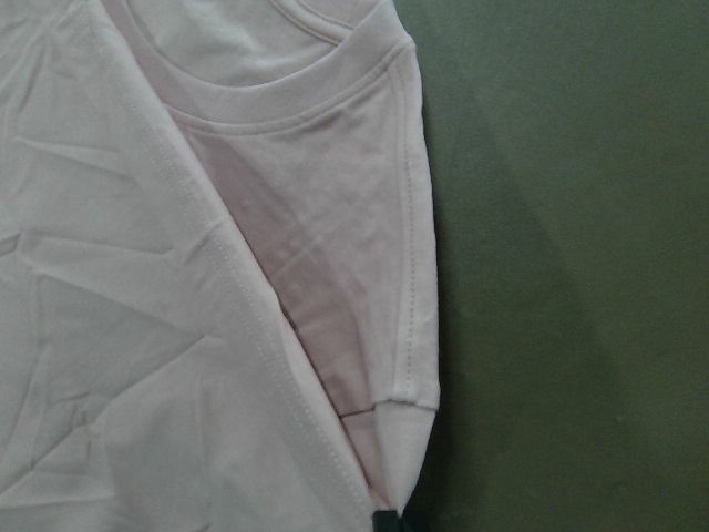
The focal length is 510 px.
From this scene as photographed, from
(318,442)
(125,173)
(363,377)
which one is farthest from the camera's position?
(125,173)

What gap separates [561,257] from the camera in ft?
0.628

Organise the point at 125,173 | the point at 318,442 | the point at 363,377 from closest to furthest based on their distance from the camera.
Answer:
the point at 318,442, the point at 363,377, the point at 125,173

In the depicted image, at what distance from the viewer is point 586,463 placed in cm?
18.8

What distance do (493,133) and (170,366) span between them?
0.166m

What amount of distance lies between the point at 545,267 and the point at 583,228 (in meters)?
0.020

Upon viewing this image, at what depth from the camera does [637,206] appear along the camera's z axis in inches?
7.34

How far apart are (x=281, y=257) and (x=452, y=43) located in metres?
0.109

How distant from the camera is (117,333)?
22.8cm

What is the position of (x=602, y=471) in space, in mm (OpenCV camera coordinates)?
(90, 76, 187)

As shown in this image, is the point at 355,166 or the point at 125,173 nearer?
the point at 355,166

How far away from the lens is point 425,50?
20.4cm

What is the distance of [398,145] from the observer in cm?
20.4

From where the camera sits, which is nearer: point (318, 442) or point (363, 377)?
point (318, 442)

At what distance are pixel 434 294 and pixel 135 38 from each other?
175mm

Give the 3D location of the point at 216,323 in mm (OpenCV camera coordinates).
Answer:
(-58, 25, 215)

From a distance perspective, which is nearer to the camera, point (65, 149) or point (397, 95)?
point (397, 95)

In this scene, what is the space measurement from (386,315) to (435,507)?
0.077 meters

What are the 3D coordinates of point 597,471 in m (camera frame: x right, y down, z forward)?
(0.088, 0.076, 0.187)

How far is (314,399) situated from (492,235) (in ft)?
0.299

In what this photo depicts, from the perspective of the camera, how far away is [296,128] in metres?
0.213

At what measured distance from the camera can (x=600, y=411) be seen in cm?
18.7

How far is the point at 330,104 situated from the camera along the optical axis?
8.27 inches
